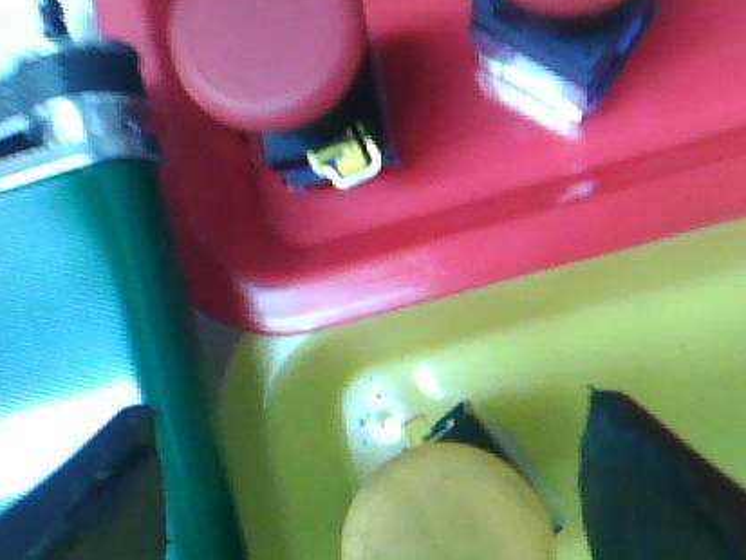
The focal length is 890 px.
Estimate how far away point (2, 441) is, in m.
0.178
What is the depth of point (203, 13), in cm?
17.1
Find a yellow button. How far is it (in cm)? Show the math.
Location: (447, 551)
Edge pixels: (342, 555), (553, 555)
Size in the image = 553 - 342 = 211 px
True size ≈ 3.7 cm
Depth = focal length · true size / size in the image = 890 · 3.7 / 211 = 15.6 cm
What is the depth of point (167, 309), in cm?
18.2
